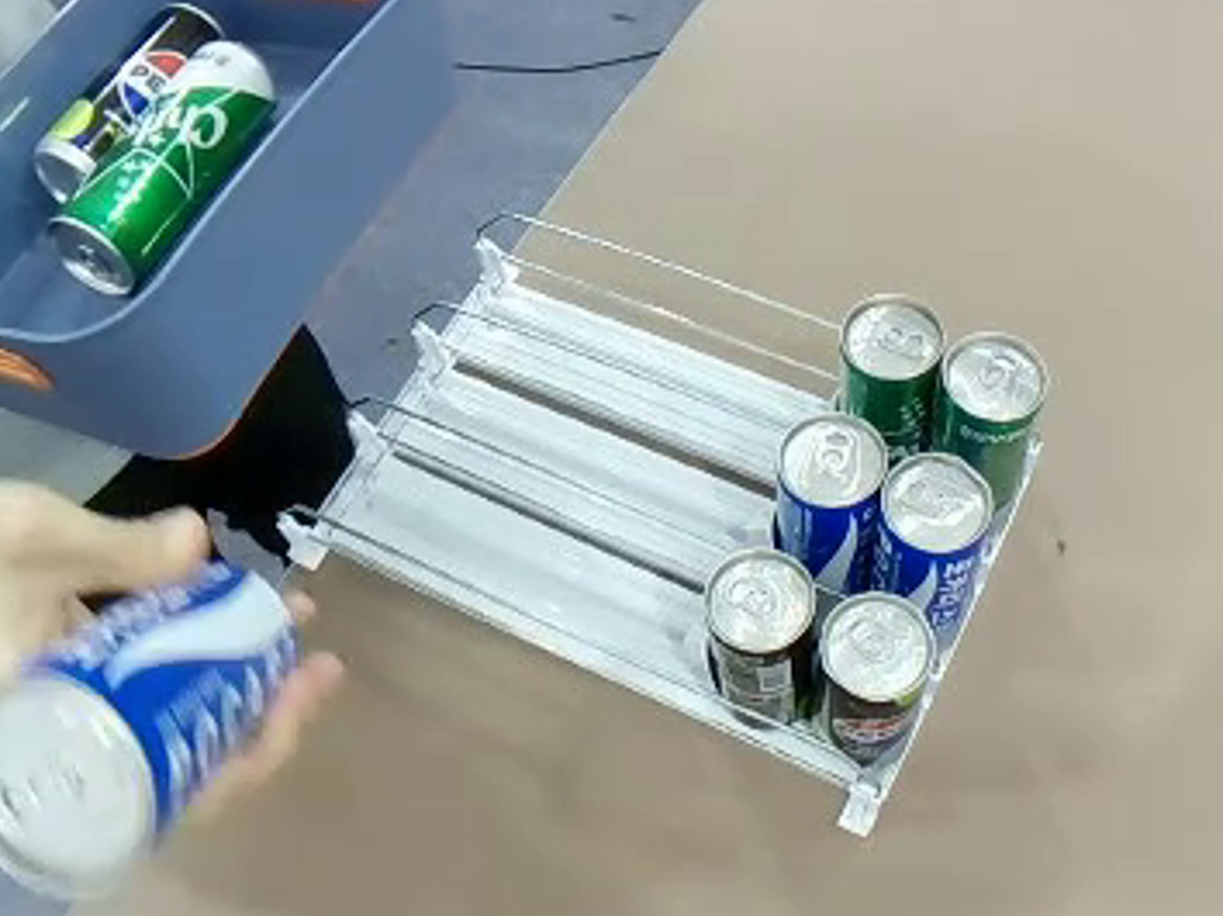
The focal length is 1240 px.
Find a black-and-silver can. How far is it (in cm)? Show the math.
Pixel: (761, 585)
Endpoints: (709, 636), (810, 636)
Span in pixels = 810 - 709 = 101 px
Physical span ≈ 4.5 cm
Depth = focal length · physical span / span in pixels = 1240 · 4.5 / 101 = 55.2 cm
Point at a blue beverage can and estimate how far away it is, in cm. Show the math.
Pixel: (941, 513)
Endpoints: (912, 600), (951, 456)
Span in pixels = √((951 - 912)² + (600 - 456)²) = 149 px
Physical span ≈ 7.0 cm
Depth = focal length · physical span / span in pixels = 1240 · 7.0 / 149 = 58.3 cm
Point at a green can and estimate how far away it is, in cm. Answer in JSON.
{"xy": [119, 229], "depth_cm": 50.5}
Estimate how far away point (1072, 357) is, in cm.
74.1
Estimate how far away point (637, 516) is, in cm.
72.0
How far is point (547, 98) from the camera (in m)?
2.128
